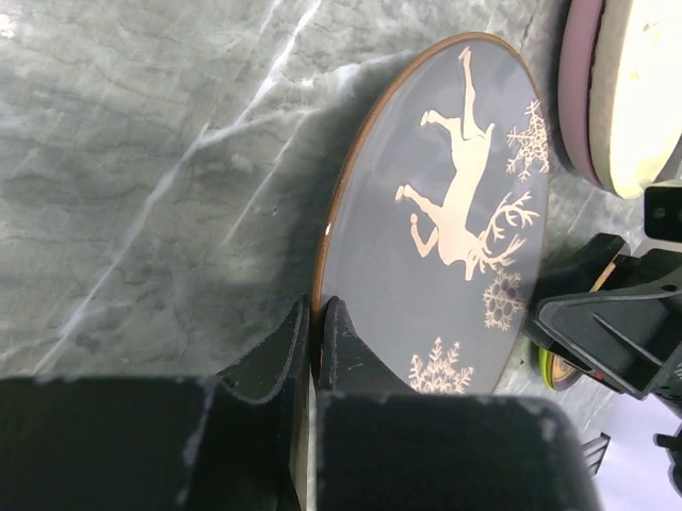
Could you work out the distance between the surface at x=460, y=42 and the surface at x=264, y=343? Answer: The surface at x=460, y=42 and the surface at x=264, y=343 are 16.0 cm apart.
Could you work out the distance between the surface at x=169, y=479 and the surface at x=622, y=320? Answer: The surface at x=169, y=479 and the surface at x=622, y=320 are 27.2 cm apart.
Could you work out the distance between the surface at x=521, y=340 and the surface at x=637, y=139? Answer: The surface at x=521, y=340 and the surface at x=637, y=139 are 17.5 cm apart.
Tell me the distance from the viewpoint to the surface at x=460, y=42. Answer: The camera's distance to the surface at x=460, y=42 comes out to 18.3 cm.
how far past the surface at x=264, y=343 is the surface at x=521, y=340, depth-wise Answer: The extra depth of the surface at x=521, y=340 over the surface at x=264, y=343 is 25.5 cm.
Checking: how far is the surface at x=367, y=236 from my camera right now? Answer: In camera coordinates, the surface at x=367, y=236 has a depth of 18.1 cm.
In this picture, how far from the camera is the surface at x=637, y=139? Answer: From where the picture was taken, the surface at x=637, y=139 is about 29.3 cm away.
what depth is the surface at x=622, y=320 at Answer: From where the picture was taken, the surface at x=622, y=320 is about 23.7 cm away.
